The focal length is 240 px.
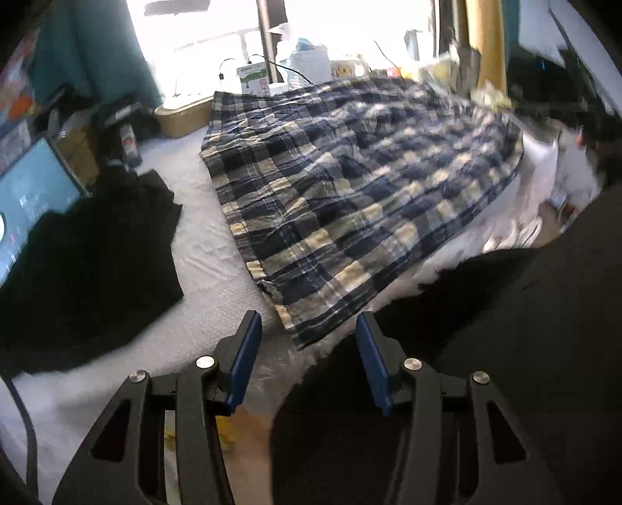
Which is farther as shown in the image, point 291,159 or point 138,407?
point 291,159

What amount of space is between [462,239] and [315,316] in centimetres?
16.4

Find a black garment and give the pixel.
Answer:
(89,256)

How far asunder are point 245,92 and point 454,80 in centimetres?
52.3

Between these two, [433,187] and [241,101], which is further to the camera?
[241,101]

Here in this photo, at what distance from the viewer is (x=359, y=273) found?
14.1 cm

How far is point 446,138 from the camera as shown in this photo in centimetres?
24.0

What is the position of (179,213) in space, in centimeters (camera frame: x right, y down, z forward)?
(-12.6, -4.3, 20.7)

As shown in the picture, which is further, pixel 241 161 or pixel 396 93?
pixel 396 93

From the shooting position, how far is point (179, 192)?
237 millimetres

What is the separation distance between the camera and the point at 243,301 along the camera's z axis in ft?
0.47

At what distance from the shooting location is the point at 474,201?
0.17m

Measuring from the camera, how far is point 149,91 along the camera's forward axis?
0.34 meters

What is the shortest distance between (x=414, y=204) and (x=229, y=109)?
15.81 inches

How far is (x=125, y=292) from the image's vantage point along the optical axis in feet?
0.45

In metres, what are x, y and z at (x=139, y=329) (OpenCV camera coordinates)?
(-0.119, 0.051, 0.132)

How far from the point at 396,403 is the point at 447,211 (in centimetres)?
15.9

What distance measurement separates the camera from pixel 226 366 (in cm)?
7.2
